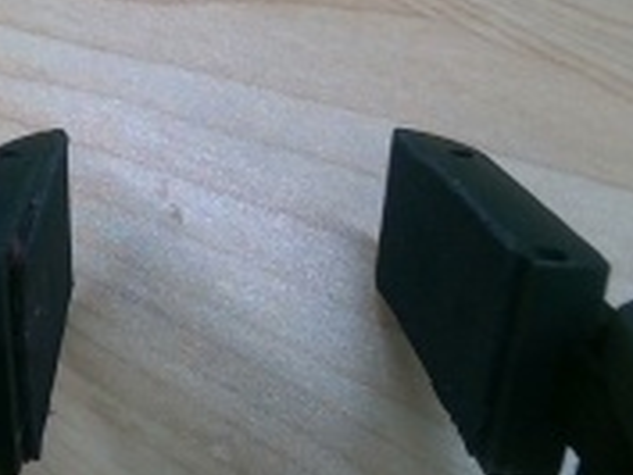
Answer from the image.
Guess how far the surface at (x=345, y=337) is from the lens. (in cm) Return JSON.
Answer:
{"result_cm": 11.1}
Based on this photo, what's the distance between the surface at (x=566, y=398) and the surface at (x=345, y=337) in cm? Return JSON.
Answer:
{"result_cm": 3.7}
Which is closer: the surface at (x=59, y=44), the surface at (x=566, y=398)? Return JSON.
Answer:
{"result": "surface at (x=566, y=398)"}
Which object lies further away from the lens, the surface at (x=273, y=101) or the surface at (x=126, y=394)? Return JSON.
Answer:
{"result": "surface at (x=273, y=101)"}
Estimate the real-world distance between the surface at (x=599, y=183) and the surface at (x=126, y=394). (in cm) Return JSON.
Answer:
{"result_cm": 7.5}
